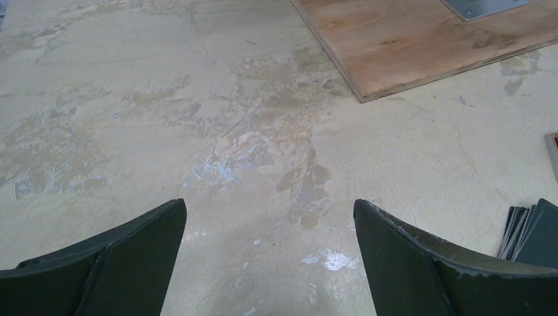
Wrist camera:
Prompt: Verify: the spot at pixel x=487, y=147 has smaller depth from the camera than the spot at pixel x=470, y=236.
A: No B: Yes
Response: A

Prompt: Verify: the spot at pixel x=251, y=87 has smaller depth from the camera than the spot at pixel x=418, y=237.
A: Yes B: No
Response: B

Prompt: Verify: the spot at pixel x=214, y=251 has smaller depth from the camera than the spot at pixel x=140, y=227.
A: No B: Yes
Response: A

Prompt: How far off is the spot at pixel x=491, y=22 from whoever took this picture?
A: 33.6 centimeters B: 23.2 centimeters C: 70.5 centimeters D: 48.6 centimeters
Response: A

